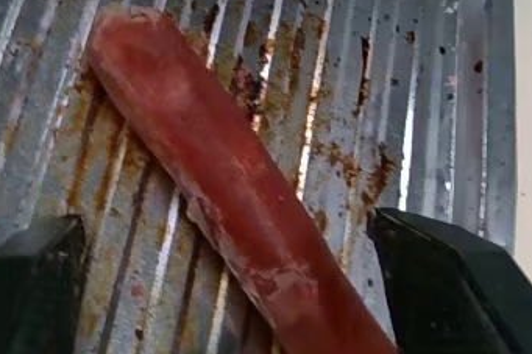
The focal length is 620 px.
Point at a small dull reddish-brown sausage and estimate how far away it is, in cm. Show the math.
Position in the image: (159, 83)
Edge pixels: (225, 258), (303, 206)
Apparent size = √((303 − 225)² + (258 − 206)²) = 94 px
Physical size ≈ 1.7 cm
Depth = focal length × physical size ÷ apparent size = 620 × 1.7 ÷ 94 = 11.2 cm
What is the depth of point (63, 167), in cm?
11.1
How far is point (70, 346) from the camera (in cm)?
10.2
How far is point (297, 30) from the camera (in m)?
0.144
